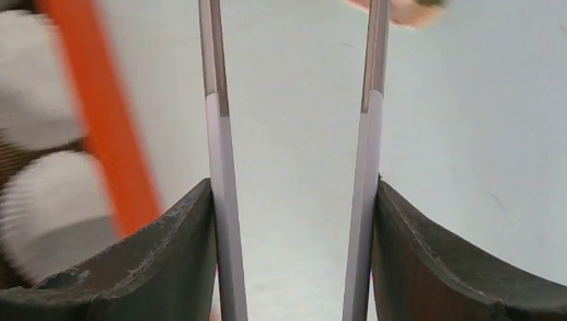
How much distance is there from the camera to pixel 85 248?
33.9cm

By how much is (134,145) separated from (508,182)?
0.835 feet

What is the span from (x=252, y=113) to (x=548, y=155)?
0.202 meters

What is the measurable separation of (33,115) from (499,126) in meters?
0.310

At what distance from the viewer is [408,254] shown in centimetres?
9.5

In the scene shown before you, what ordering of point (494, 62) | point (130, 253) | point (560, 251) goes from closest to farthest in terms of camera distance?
point (130, 253) < point (494, 62) < point (560, 251)

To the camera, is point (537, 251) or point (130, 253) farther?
point (537, 251)

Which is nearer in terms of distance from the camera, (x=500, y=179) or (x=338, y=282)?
(x=500, y=179)

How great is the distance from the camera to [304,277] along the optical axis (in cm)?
34.0

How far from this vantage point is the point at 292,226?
334 millimetres

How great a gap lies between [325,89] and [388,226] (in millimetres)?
209

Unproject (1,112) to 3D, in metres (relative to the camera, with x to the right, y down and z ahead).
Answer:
(-0.184, -0.032, 0.312)

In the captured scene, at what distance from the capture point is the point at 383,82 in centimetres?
30.9

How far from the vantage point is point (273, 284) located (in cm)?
34.3

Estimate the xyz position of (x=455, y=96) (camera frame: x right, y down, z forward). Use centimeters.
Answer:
(11.5, -4.2, 30.8)

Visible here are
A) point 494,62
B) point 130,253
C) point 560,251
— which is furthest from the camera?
point 560,251

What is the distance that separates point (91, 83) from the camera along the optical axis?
28.5 cm

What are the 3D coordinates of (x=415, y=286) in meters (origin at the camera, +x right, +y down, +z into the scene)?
(0.025, 0.024, 0.091)

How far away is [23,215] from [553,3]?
38.1 cm

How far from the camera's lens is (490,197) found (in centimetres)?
31.9

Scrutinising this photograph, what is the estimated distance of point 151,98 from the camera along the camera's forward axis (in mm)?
325

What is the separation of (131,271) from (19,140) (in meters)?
0.270

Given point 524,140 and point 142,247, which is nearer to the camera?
point 142,247
